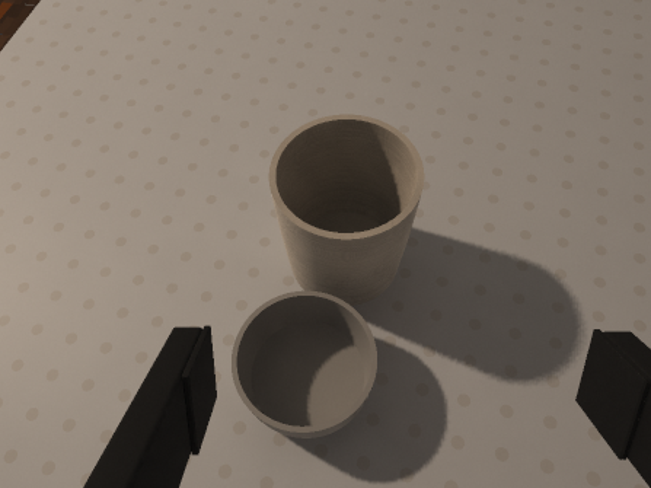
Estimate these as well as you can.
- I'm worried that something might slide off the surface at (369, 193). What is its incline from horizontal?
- 87 deg.
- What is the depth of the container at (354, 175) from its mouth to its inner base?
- 3 in.
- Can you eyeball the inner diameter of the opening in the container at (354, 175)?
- 3 in.
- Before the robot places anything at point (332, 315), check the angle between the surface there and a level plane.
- 86 deg.
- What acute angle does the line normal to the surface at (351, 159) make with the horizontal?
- 2 deg.
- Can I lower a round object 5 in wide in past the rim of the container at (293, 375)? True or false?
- False.
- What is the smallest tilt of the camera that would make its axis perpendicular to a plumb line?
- 60 deg.
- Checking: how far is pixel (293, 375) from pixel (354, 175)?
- 5 in.
